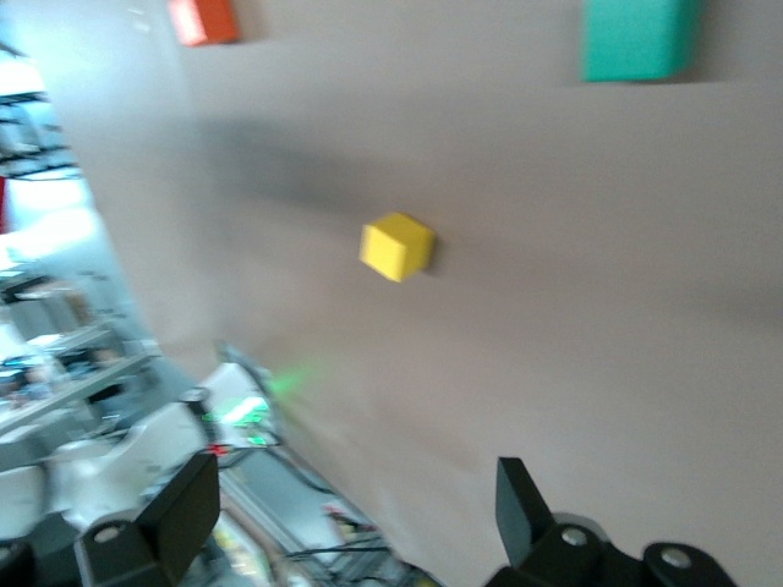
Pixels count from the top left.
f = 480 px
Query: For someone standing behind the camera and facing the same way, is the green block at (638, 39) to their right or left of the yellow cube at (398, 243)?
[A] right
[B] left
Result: [A] right
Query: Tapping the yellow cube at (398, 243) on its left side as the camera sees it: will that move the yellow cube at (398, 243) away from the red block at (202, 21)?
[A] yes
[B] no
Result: [A] yes
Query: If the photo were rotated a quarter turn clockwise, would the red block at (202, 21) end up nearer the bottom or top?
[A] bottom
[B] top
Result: [B] top
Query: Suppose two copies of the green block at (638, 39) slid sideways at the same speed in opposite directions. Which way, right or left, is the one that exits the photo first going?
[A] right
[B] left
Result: [A] right
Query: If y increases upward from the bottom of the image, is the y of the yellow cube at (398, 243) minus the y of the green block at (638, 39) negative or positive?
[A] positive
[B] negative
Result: [B] negative
